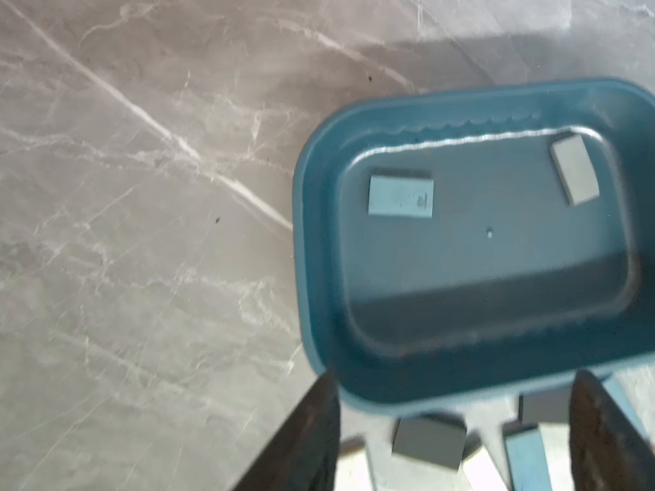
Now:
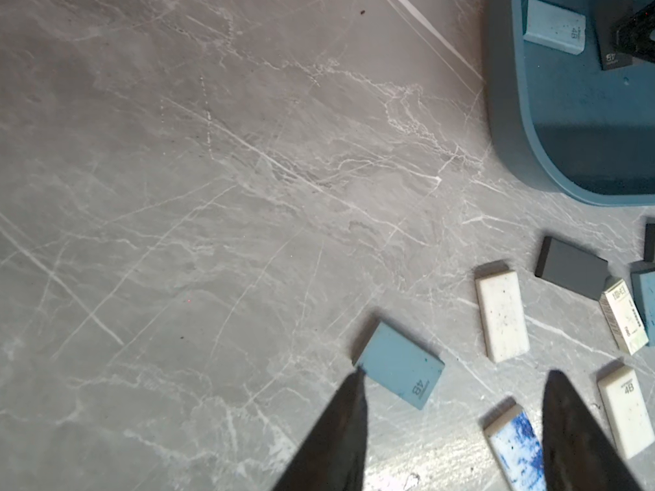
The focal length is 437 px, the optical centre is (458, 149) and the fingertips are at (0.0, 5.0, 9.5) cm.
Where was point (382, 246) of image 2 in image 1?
[237, 436]
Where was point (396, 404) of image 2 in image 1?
out of view
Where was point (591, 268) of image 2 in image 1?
[448, 439]
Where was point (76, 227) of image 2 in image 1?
out of view
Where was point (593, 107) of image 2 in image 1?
[448, 268]
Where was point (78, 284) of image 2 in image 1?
out of view
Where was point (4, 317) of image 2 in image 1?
out of view
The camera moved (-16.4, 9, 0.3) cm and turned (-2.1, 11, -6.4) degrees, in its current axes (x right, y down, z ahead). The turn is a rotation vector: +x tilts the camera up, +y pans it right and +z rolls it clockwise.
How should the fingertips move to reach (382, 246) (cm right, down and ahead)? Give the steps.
Same point in image 1: (237, 436)
Lens distortion: small
Corrected for the turn = (237, 436) rotated by (2.1, -11, 6.4) degrees = (91, 416)
Shift in x = 91 - 382 = -291 px
Pixels from centre = 91 - 458 = -367 px
Depth = (focal length * move right - pixels from centre * move ahead) / shift = (437 * (-16.4) - (-367) * 0.3) / (-291) = (-7166.8 - (-110.1)) / (-291) = -7056.7 / (-291) = 24.2 cm
Right of the camera: about -4.2 cm
Down from the camera: about 5.1 cm
From the fingertips = (right, down, depth) - fingertips = (-4.2, 5.1, 24.2) - (0.0, 5.0, 9.5) = (-4.2, 0.1, 14.7) cm
Between the fingers? no
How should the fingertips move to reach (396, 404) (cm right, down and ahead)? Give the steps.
Same point in image 1: out of view, so can't triangulate
Depth: about 23.6 cm
Right of the camera: about -3.4 cm
Down from the camera: about 12.9 cm
From the fingertips = (right, down, depth) - fingertips = (-3.4, 12.9, 23.6) - (0.0, 5.0, 9.5) = (-3.4, 7.9, 14.1) cm
Between the fingers? no
